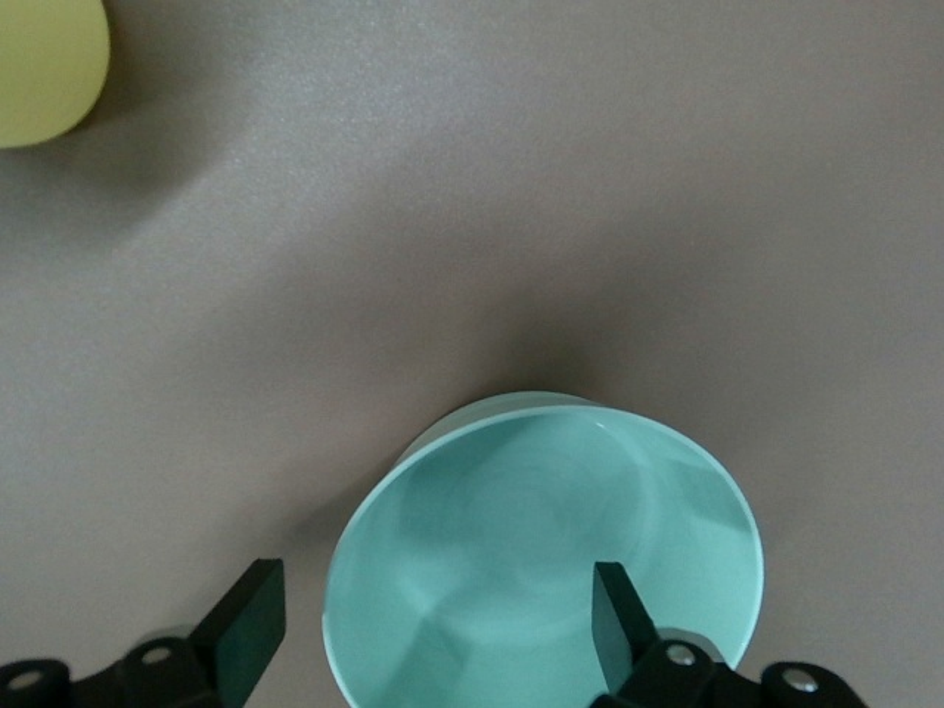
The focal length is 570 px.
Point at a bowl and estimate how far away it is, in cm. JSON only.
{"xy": [546, 561], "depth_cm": 19.5}
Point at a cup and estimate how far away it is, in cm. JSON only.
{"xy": [44, 67], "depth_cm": 12.9}
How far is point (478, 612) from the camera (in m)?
0.193
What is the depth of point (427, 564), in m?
0.189
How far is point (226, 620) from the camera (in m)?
0.120
